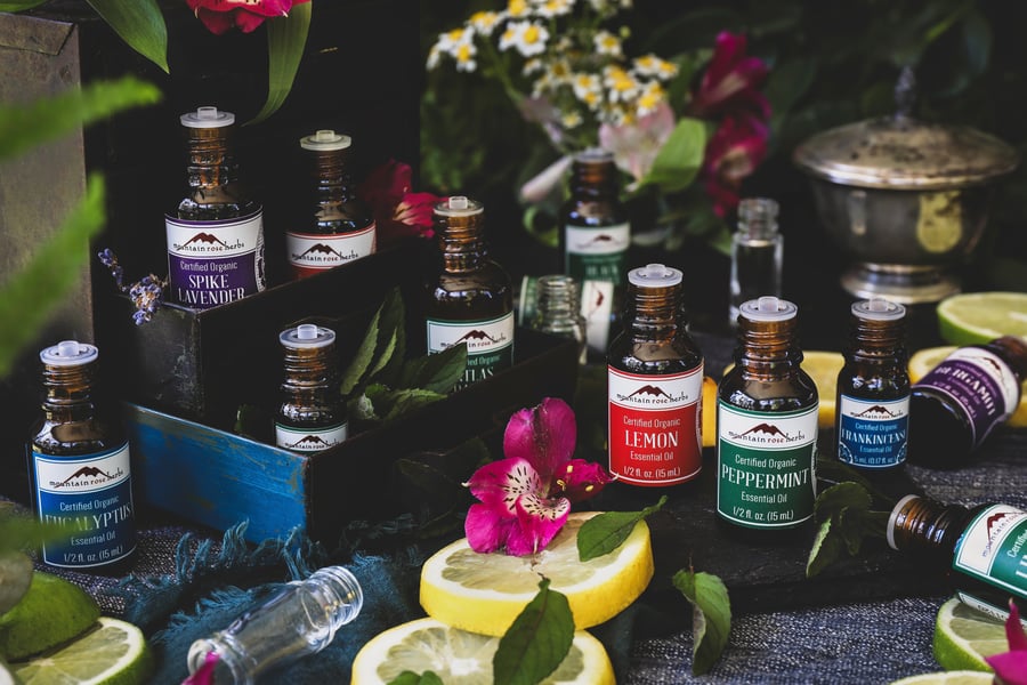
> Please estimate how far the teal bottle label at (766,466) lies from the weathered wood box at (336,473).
12.0 cm
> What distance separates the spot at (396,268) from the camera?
62.6 cm
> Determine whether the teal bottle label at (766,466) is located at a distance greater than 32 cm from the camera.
Yes
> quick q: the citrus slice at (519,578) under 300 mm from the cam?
No
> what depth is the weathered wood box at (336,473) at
56.6 cm
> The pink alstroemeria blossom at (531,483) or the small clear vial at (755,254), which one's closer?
The pink alstroemeria blossom
